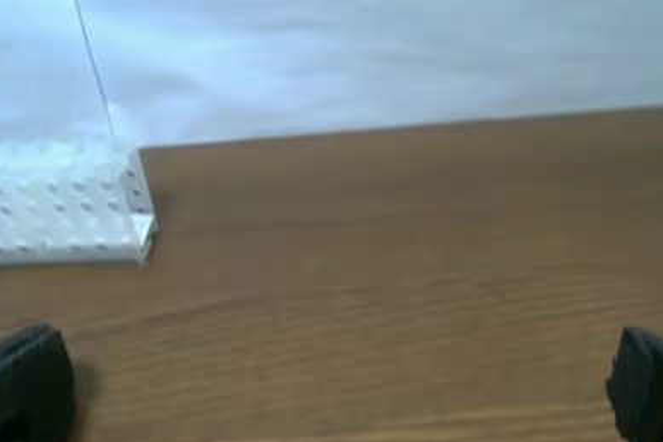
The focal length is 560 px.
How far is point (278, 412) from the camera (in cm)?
35.0
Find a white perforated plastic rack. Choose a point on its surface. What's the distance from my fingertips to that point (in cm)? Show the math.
Where the fingertips would meet: at (344, 355), depth ≈ 9.8 cm
White perforated plastic rack: at (41, 201), depth ≈ 44.6 cm
Forward = object depth − fingertip depth = 44.6 − 9.8 = 34.8 cm
Right of the fingertips ≈ -24.1 cm
Down from the fingertips ≈ -1.9 cm
Distance = √(forward² + right² + down²) = √(34.8² + (-24.1)² + (-1.9)²) = 42.4 cm
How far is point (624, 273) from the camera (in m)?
0.441
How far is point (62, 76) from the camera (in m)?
0.585
